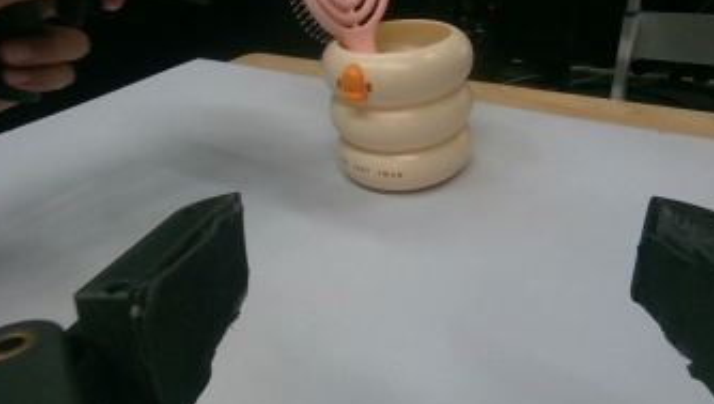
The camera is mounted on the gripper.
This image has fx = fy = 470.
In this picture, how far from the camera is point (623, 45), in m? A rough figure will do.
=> ~1.45 metres
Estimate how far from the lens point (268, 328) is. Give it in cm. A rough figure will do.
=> ~25 centimetres
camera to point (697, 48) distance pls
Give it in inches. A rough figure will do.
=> ~53 inches
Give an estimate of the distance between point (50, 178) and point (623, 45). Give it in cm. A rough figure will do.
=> ~161 centimetres
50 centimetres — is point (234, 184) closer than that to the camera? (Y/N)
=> Y
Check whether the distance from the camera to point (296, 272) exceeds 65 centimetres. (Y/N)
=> N
